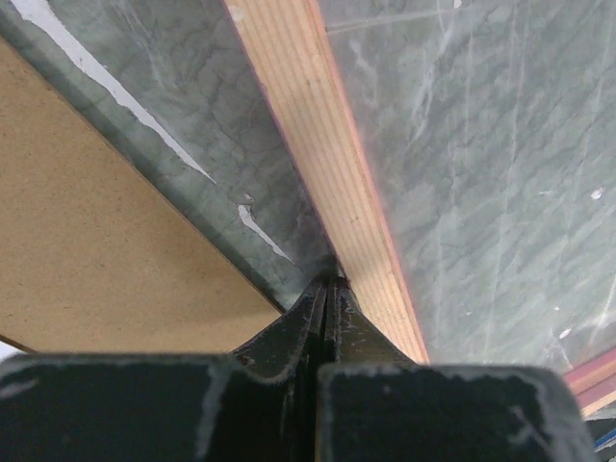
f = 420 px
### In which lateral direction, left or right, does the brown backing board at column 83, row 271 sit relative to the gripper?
For the brown backing board at column 83, row 271, it's left.

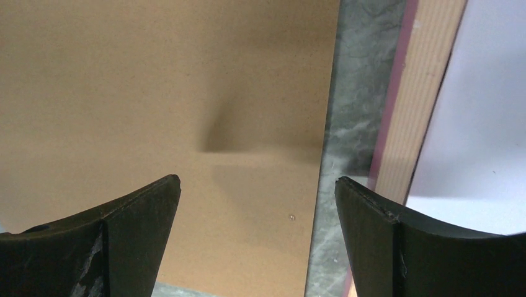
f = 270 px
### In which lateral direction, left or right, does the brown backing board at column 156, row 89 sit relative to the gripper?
For the brown backing board at column 156, row 89, it's left.

